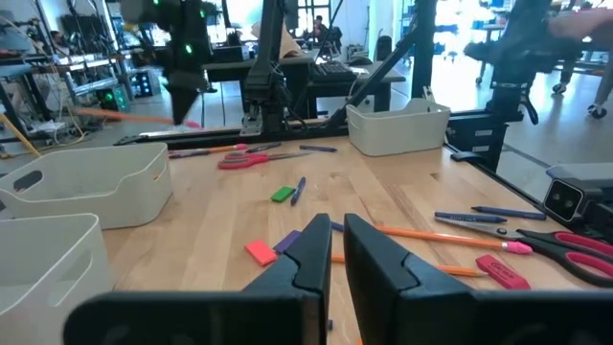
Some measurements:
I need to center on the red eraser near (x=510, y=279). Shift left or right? Right.
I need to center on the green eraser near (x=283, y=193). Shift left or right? Left.
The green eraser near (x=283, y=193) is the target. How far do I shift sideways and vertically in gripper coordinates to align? Left: 5.1 cm and down: 14.1 cm.
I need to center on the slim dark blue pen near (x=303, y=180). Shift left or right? Left.
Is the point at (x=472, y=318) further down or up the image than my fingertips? Down.
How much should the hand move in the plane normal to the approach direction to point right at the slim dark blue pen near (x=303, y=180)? Left: 2.1 cm and down: 13.9 cm.
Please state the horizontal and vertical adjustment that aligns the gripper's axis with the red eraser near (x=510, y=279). Right: 18.9 cm and down: 14.6 cm.
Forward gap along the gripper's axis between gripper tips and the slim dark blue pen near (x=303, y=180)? 41.1 cm.
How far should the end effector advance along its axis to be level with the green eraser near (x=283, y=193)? 36.2 cm.
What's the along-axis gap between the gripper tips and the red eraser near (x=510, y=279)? 15.6 cm.
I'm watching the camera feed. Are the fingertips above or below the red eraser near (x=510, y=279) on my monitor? Above.
